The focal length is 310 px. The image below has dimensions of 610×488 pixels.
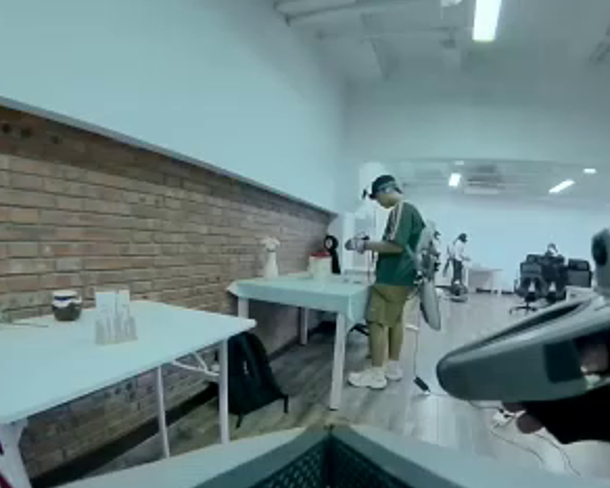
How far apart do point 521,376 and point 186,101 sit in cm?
167.6

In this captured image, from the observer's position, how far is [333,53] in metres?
3.120

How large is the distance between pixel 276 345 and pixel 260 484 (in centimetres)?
273.2

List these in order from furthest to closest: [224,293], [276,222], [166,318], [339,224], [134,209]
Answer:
1. [339,224]
2. [276,222]
3. [224,293]
4. [134,209]
5. [166,318]

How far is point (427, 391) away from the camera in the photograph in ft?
6.837

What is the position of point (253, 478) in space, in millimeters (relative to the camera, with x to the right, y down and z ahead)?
(-15, 63, 72)

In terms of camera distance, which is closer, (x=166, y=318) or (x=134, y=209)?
(x=166, y=318)

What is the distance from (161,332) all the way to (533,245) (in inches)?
210.43

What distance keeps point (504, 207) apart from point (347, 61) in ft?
10.779

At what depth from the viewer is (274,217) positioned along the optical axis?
2.574m

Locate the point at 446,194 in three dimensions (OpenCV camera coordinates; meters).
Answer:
(2.313, -0.845, 4.902)

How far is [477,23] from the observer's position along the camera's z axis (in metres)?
2.024

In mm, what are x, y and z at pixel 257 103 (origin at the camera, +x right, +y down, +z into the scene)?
(-316, -932, 2016)

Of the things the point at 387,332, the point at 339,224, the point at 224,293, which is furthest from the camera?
the point at 339,224

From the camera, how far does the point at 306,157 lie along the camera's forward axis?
275.3 centimetres

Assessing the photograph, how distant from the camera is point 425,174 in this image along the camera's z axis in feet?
15.091

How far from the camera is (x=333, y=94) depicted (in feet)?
10.761

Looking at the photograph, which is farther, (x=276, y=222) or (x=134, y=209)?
(x=276, y=222)

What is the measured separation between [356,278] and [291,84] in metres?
1.678

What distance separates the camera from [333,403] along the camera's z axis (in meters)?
1.824

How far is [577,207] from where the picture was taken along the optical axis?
3.955 m

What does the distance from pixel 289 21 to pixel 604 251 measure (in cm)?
277.1

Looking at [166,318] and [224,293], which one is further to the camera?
[224,293]
